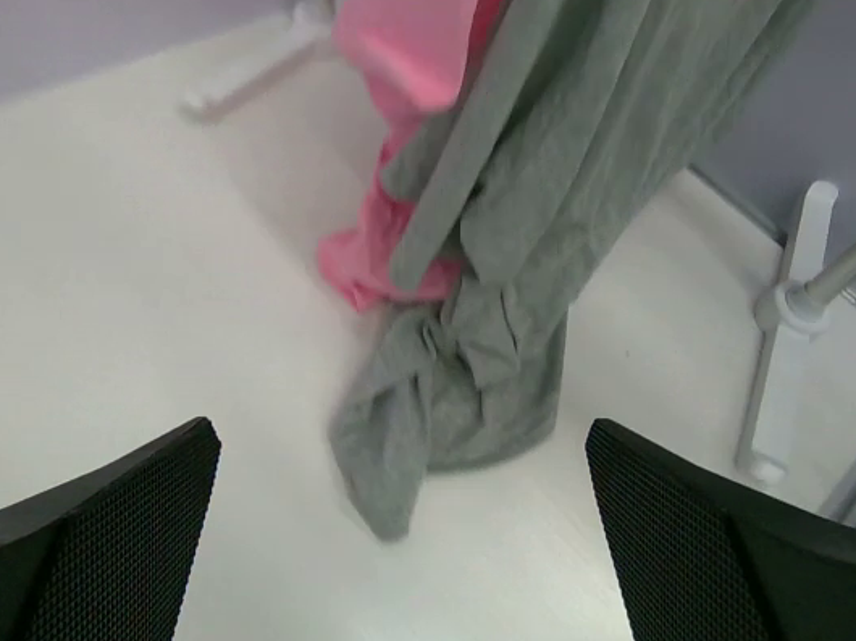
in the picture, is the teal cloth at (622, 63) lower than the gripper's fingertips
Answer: no
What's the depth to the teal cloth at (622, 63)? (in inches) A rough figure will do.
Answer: 12 inches
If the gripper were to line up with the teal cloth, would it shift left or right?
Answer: right
